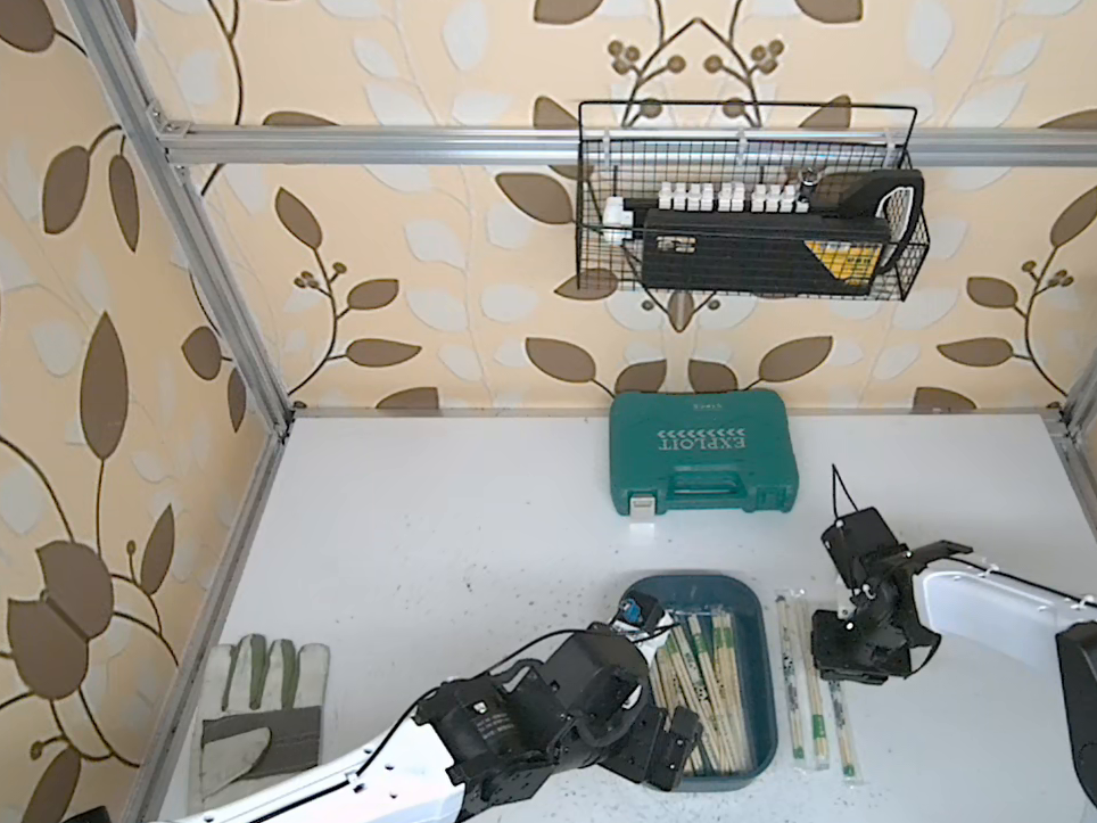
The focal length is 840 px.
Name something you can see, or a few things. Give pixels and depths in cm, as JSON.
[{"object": "grey work glove", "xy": [261, 717], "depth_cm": 93.4}, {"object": "green tool case", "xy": [671, 450], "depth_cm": 111.7}]
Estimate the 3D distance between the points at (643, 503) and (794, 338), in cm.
32.3
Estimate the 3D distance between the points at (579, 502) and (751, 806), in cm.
44.1
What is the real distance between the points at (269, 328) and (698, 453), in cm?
61.4
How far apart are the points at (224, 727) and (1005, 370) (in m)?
1.111
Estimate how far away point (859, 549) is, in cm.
80.4
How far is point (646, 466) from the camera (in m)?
1.119
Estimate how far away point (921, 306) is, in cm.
112.0
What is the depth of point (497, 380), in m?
1.222
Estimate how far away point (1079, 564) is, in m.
1.085
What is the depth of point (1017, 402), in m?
1.248
